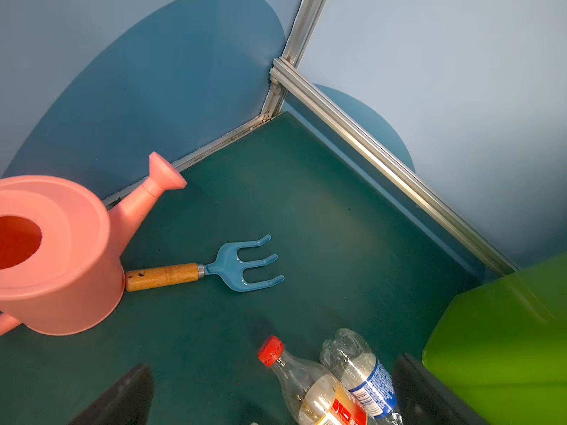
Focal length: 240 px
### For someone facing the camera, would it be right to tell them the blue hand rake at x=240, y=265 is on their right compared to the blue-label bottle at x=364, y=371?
yes

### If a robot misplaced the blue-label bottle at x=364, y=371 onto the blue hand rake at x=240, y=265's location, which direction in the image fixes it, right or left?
right

